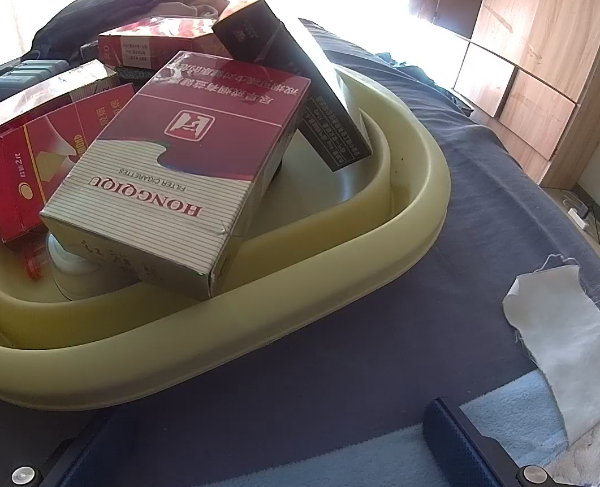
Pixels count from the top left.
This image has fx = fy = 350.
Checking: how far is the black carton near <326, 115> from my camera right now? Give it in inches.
5.3
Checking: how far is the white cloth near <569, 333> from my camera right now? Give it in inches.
5.0
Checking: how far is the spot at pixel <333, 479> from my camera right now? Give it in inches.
3.2
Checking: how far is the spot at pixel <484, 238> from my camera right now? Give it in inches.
6.7
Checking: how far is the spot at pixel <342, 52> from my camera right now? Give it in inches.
15.5
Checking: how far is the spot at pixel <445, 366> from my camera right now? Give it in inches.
4.5
